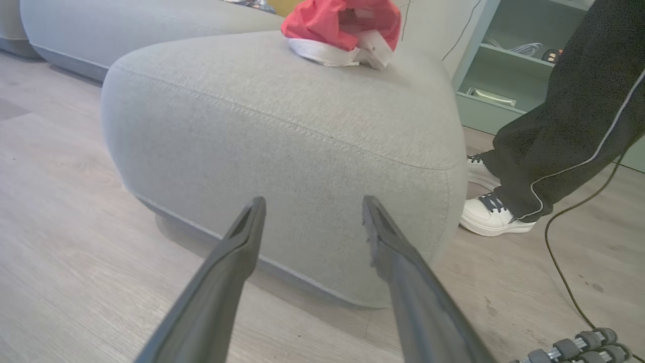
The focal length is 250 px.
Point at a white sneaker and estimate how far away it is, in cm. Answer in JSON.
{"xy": [489, 220], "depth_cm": 69.5}
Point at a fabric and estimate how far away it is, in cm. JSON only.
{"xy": [232, 127], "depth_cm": 28.9}
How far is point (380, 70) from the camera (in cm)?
41.0
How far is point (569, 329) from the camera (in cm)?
50.5
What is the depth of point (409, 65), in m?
0.508
